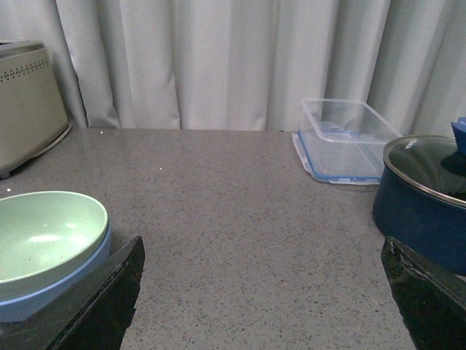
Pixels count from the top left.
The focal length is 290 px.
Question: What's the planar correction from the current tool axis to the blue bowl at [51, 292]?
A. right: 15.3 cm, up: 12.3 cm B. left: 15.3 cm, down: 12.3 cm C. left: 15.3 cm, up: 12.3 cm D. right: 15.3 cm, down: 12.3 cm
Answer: B. left: 15.3 cm, down: 12.3 cm

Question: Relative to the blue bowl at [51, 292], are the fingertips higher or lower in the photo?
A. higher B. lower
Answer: A. higher

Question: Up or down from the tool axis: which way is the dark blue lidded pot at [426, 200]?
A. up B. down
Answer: B. down

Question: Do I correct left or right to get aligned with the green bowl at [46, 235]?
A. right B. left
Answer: B. left

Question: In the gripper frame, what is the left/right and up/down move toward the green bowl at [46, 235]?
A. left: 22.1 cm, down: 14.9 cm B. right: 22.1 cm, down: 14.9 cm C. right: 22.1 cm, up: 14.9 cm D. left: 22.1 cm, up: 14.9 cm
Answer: A. left: 22.1 cm, down: 14.9 cm

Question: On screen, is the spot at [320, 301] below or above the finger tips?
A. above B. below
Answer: B. below

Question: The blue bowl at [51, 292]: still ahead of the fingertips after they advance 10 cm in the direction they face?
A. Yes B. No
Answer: B. No

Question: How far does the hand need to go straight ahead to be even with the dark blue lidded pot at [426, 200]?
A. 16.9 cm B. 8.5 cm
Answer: A. 16.9 cm

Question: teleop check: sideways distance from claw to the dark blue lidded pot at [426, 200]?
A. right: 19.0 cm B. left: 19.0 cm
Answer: A. right: 19.0 cm

